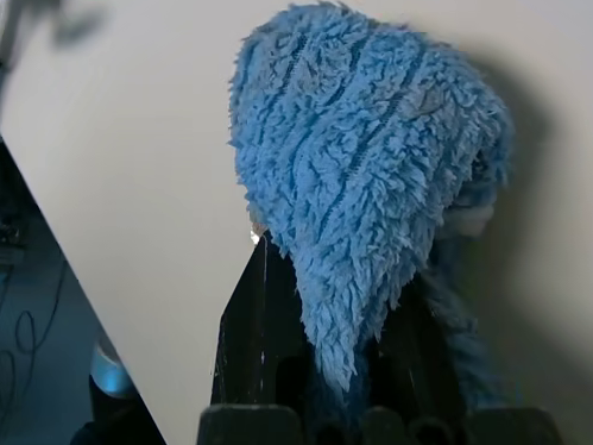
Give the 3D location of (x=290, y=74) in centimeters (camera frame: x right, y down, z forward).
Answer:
(-0.1, -3.3, 10.4)

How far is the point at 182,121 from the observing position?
20.2 centimetres

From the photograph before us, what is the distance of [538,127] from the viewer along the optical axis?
109 mm

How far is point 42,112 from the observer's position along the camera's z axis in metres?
0.322

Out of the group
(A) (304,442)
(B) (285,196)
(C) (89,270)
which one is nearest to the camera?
(A) (304,442)

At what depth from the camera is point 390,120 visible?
9.0cm

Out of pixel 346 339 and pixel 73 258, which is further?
pixel 73 258

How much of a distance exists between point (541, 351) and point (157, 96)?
7.37 inches

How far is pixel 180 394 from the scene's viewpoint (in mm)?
182

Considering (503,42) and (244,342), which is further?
(503,42)

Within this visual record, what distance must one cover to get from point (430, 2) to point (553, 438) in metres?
0.109

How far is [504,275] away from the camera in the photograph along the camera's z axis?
0.371 feet

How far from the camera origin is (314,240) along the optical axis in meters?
0.086

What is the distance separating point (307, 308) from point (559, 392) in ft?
0.209

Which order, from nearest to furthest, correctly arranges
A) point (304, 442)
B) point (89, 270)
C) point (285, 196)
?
point (304, 442) → point (285, 196) → point (89, 270)

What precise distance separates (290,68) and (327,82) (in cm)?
1.1

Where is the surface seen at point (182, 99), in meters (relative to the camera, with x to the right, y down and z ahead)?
(-0.051, -0.055, 0.203)

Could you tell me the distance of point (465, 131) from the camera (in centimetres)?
9.3

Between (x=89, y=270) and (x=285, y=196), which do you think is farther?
(x=89, y=270)

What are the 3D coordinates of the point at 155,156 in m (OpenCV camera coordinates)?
(-0.066, -0.031, 0.214)

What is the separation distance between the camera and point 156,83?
0.221 metres

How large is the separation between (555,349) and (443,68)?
66 mm

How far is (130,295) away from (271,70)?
147 millimetres
